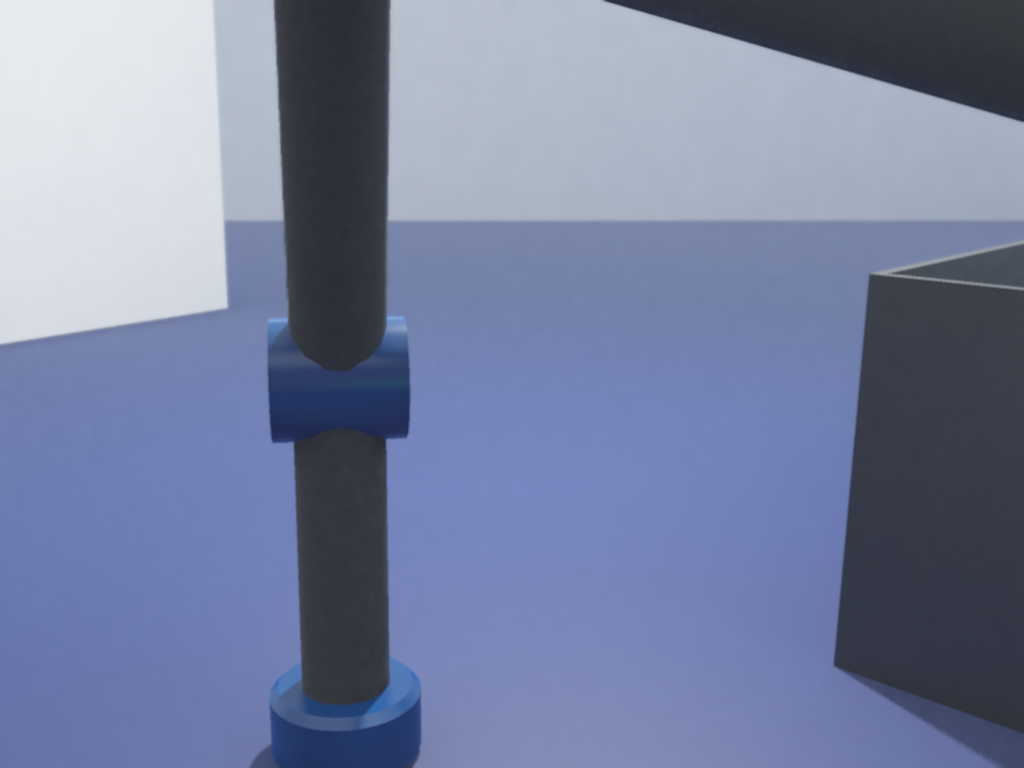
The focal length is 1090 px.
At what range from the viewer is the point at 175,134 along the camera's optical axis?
1.584 meters

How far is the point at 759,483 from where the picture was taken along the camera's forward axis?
915 millimetres

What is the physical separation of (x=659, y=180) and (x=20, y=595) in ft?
9.547

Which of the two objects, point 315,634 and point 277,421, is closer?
point 277,421

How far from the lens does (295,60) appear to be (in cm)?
38.4

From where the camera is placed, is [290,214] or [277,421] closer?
[290,214]

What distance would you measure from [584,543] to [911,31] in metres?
0.601

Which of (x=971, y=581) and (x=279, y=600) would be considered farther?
(x=279, y=600)

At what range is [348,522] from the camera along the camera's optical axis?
1.550 ft

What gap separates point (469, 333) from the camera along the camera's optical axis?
154.5 centimetres

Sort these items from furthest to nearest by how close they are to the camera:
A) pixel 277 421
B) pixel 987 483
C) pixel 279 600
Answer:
pixel 279 600
pixel 987 483
pixel 277 421

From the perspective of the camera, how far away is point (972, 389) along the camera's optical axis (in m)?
0.530

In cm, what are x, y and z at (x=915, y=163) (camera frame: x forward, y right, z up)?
(349.9, 129.9, 71.0)

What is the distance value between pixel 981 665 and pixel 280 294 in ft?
4.887

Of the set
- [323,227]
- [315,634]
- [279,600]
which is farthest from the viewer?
[279,600]

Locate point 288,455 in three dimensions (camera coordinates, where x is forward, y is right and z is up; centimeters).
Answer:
(97.3, -20.0, -6.4)

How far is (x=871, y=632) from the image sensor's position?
588 millimetres

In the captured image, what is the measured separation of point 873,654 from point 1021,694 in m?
0.076

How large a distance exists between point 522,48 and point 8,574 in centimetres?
277.4

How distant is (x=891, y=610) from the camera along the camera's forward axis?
57.8 cm

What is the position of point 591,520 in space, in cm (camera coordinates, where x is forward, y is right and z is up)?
(82.4, 6.0, -10.3)

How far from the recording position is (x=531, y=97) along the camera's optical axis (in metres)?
3.262

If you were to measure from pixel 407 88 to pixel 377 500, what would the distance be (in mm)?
2883
